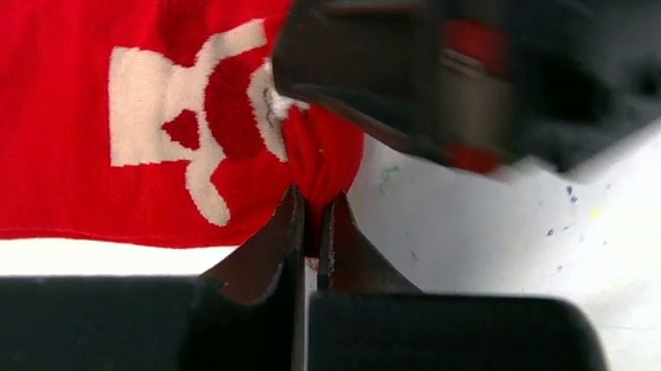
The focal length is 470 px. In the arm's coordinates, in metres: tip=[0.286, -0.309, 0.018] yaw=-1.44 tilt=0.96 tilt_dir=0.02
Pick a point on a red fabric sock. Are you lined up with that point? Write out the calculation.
Red fabric sock: at (121, 122)
Where the gripper would land if lowered vertically: (318, 198)
Error right in the image: about -0.060 m
Error up in the image: about 0.022 m
Image right, in the arm's axes = (cos(yaw), sin(yaw)) = (cos(-1.44), sin(-1.44)) = (0.130, -0.991)
Image up, in the arm's axes = (-sin(yaw), cos(yaw)) = (0.991, 0.130)
Move = error right * image right + error up * image up = -0.060 * (0.130, -0.991) + 0.022 * (0.991, 0.130) = (0.014, 0.062) m
Goal = tip + move = (0.286, -0.309) + (0.014, 0.062) = (0.300, -0.247) m
Length of the move = sqrt(0.014^2 + 0.062^2) = 0.064 m
Lined up (within 0.02 m)? 0.064 >= 0.02, so no
